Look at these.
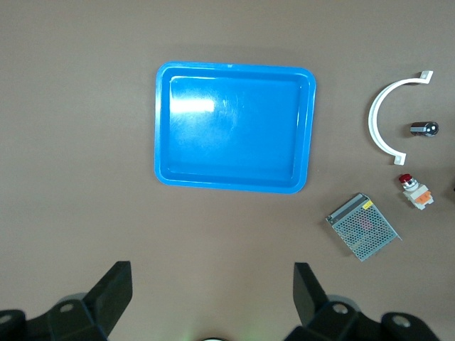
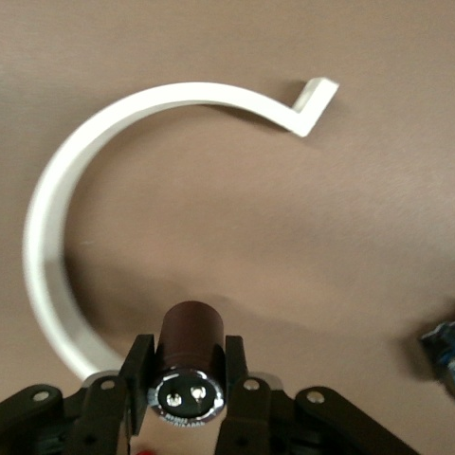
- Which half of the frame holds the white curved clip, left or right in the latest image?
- left
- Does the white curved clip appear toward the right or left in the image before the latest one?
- right
